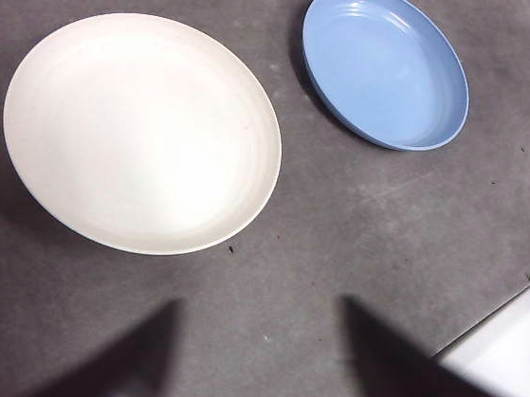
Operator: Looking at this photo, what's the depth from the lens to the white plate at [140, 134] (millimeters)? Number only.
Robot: 343
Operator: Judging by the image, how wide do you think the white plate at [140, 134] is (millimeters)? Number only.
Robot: 200
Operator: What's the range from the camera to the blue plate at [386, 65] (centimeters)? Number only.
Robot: 47.8
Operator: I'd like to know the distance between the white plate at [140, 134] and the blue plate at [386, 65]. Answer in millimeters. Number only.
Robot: 287
